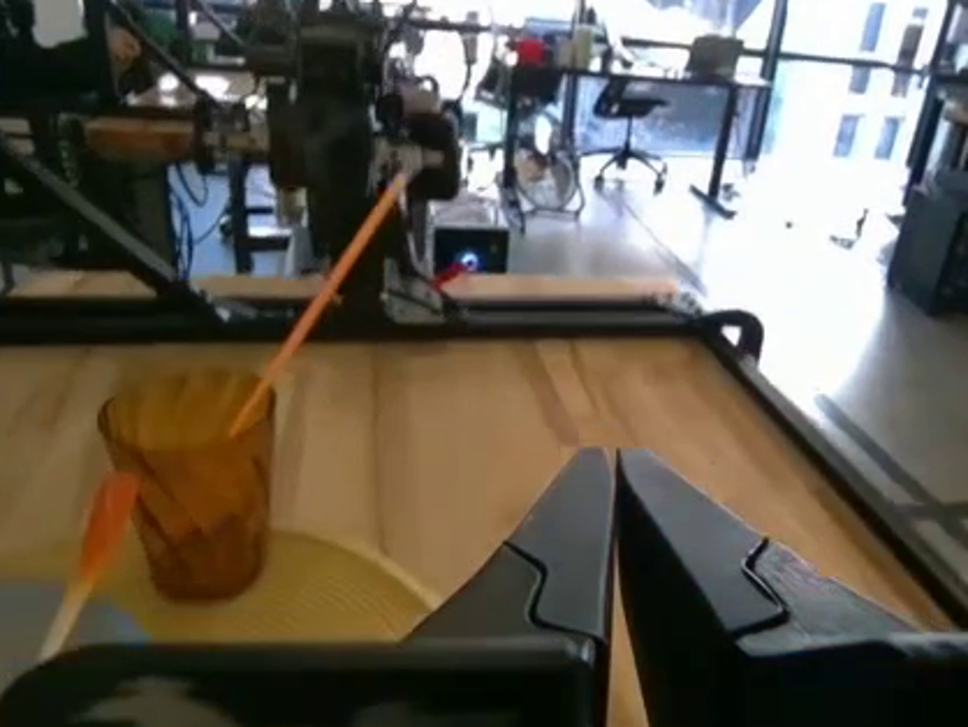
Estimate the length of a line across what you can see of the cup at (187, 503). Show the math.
Actual span ≈ 12.8 cm
Edges: (187, 371), (187, 598)
Span in the image = 598 - 371 = 227 px
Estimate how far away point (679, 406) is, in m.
0.693
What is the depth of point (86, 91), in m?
1.632
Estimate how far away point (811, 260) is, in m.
3.797
